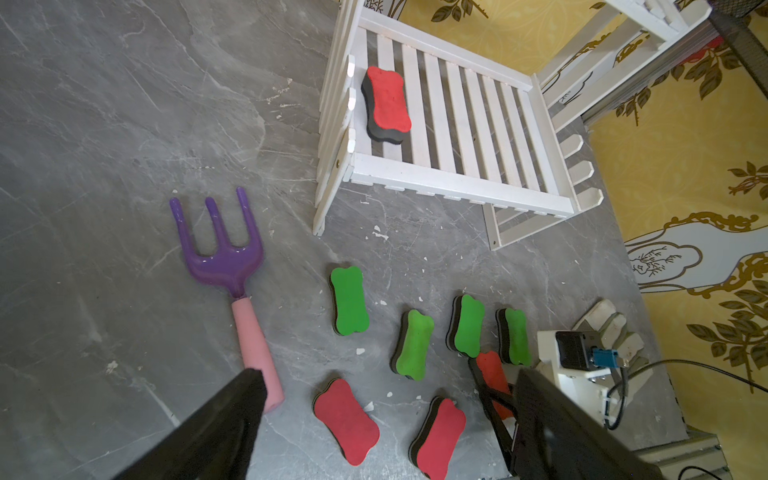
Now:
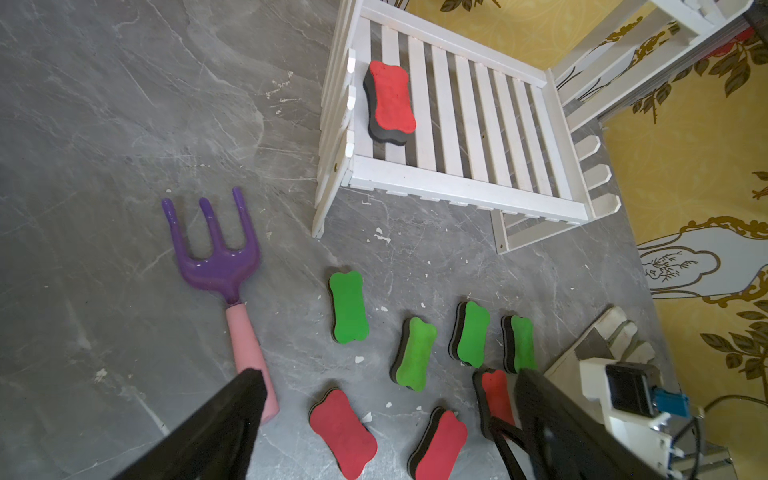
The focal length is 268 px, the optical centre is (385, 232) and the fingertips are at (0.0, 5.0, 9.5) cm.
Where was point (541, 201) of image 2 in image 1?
[530, 196]
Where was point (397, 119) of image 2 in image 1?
[394, 119]
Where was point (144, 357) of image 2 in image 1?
[153, 349]
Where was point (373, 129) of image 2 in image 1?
[372, 128]
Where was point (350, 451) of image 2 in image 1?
[353, 439]
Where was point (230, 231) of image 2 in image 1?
[234, 229]
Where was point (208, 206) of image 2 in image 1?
[213, 205]
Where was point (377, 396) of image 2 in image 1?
[378, 386]
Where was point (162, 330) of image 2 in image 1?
[170, 323]
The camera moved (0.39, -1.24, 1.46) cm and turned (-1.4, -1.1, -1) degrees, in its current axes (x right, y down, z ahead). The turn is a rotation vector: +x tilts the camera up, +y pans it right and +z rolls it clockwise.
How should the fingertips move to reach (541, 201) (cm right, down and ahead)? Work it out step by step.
In image 1: (530, 196)
Lens distortion: small
With the camera's turn undone = (530, 196) rotated by (1.4, 1.1, 1) degrees = (538, 192)
Parallax in y = 192 - 201 = -9 px, too small to triangulate
Depth ≈ 27.8 cm
Right of the camera ≈ 16.2 cm
Down from the camera ≈ -3.0 cm
From the fingertips = (right, down, depth) - fingertips = (16.2, -3.0, 27.8) - (0.0, 5.0, 9.5) = (16.2, -8.0, 18.3) cm
Would the fingertips close on that exact spot? no
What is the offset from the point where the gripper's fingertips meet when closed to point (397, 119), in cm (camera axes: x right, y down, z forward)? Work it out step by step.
In image 1: (394, 119)
Lens distortion: small
With the camera's turn undone = (394, 119) rotated by (1.4, 1.1, 1) degrees = (401, 111)
Parallax in y = 111 - 119 = -8 px, too small to triangulate
Depth ≈ 22.8 cm
Right of the camera ≈ 1.0 cm
Down from the camera ≈ -9.0 cm
From the fingertips = (right, down, depth) - fingertips = (1.0, -9.0, 22.8) - (0.0, 5.0, 9.5) = (1.0, -14.0, 13.3) cm
Would the fingertips close on that exact spot? no
